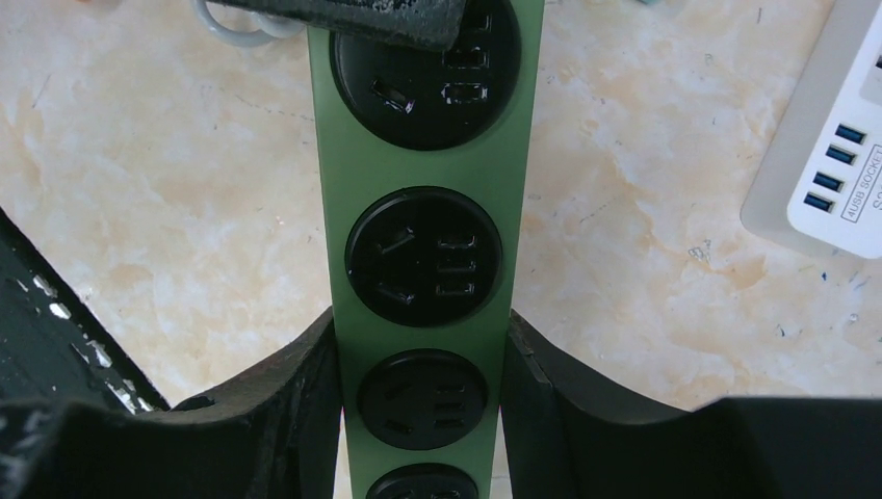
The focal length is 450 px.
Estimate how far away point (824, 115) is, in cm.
19.1
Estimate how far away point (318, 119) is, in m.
0.093
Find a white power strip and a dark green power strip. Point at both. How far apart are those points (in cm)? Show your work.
White power strip: pixel (812, 205), depth: about 19.3 cm
Dark green power strip: pixel (423, 197), depth: about 9.9 cm
Difference across the image: about 16.5 cm
Depth difference = 19.3 - 9.9 = 9.4 cm
Distance = sqrt(difference across the image^2 + depth difference^2) = sqrt(16.5^2 + 9.4^2) = 19.0 cm
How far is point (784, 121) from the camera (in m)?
0.216
